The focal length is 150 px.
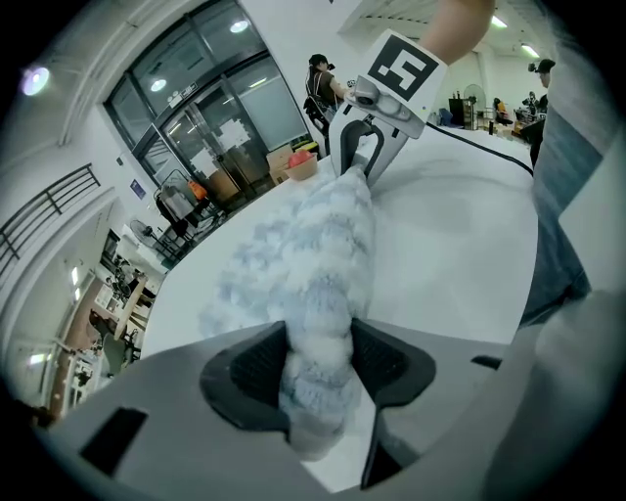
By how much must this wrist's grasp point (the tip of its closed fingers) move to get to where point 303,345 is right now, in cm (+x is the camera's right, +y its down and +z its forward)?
(-1.5, 0.8, -2.8)

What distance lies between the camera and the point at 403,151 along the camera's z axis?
33.1 centimetres

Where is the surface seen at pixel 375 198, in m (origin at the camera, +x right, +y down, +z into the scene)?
(0.098, -0.081, 0.227)

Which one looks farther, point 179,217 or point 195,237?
point 195,237

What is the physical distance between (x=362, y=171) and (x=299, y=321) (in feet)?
0.675

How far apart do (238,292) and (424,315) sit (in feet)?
0.704

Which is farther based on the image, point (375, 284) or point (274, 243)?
point (274, 243)

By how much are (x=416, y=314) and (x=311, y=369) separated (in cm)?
9.1

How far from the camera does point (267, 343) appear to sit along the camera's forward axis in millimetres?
71

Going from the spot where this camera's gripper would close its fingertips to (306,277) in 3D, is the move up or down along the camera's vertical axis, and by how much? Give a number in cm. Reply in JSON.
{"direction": "up", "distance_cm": 3.1}

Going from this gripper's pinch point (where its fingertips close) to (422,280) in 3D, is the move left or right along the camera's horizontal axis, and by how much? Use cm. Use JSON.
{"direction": "right", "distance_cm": 9.0}

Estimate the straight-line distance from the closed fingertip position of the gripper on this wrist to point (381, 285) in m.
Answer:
0.061

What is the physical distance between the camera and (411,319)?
3.98 inches

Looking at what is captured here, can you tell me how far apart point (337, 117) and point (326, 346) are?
0.836ft

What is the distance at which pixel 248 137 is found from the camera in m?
2.621

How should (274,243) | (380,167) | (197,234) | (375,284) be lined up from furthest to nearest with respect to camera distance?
1. (197,234)
2. (274,243)
3. (380,167)
4. (375,284)

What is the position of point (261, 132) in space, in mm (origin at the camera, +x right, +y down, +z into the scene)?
(-1160, -2488, 2625)

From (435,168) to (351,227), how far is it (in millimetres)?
269

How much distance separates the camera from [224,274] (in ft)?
0.767

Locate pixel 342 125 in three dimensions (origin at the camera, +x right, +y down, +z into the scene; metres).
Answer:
(0.037, -0.167, 0.167)

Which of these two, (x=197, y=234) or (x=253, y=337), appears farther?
(x=197, y=234)

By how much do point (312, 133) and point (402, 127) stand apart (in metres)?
3.397

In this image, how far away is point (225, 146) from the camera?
2.600 meters

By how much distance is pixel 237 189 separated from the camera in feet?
10.598

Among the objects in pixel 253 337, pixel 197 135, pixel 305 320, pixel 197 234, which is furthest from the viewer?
pixel 197 234

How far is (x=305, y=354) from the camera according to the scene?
3.08 inches

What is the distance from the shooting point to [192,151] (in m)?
2.430
